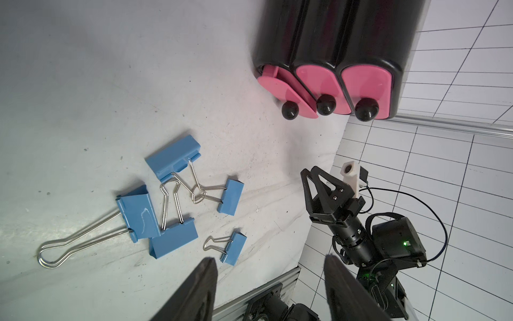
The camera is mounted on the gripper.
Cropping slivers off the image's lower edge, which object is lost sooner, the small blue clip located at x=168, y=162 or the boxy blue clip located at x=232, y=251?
The boxy blue clip.
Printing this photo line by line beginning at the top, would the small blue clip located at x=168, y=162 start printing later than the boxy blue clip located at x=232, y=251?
No.
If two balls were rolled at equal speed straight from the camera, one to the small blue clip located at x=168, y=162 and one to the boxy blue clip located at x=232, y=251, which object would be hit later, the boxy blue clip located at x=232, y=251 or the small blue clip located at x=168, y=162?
The boxy blue clip.
